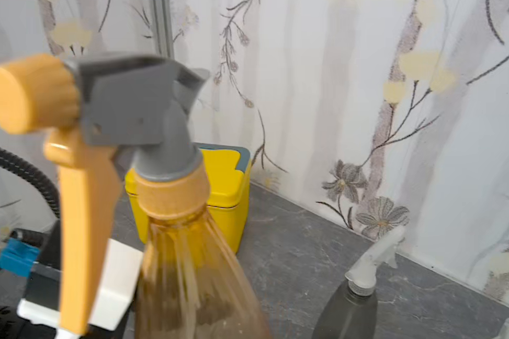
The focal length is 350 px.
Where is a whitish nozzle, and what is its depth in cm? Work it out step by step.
Pixel: (362, 275)
Edges: (351, 291), (404, 233)
Apparent size = √((404 − 351)² + (291 − 233)²) = 79 px
True size ≈ 9.1 cm
Distance from the camera = focal length × true size / apparent size = 350 × 9.1 / 79 = 40.3 cm
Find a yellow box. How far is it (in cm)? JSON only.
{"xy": [226, 159], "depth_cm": 66.6}
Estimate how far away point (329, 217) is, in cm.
79.7
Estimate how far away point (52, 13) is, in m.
0.669
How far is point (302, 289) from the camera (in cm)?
63.9
